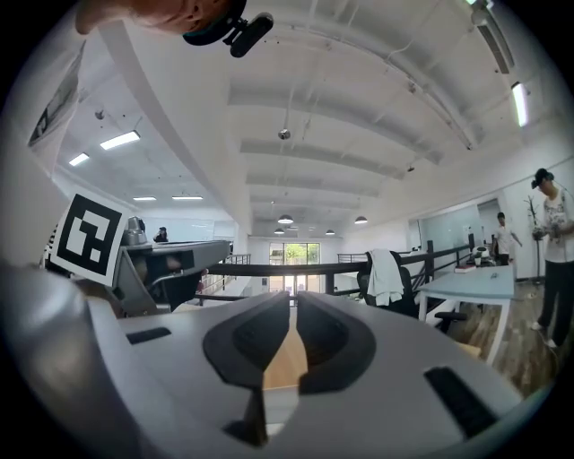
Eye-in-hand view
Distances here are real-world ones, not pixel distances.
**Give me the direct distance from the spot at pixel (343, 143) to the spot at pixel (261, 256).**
19.1 ft.

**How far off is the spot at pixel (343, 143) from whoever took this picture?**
9.7 ft.

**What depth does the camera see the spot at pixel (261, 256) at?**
21.5 ft.

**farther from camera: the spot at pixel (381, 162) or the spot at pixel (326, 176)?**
The spot at pixel (326, 176).

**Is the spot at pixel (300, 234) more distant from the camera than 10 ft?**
Yes.

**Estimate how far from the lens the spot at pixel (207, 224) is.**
16.7 ft.

